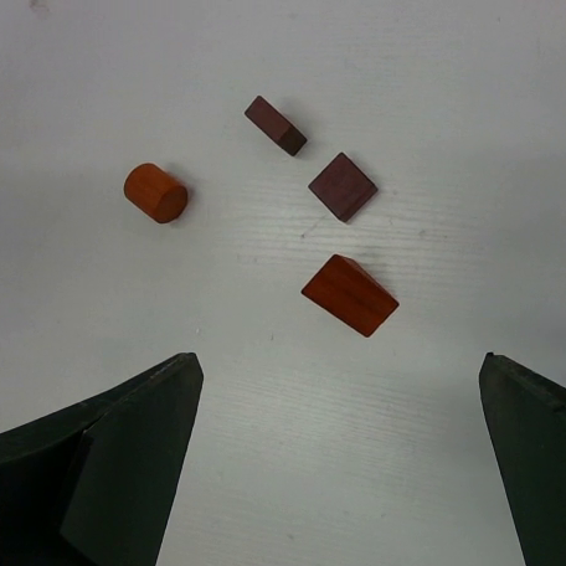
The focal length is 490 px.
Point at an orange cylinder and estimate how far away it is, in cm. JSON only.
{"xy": [155, 193], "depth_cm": 30.4}
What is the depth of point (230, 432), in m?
0.324
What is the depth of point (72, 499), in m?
0.079
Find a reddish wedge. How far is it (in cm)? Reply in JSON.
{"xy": [351, 294], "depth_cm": 28.1}
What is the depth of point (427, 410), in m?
0.294
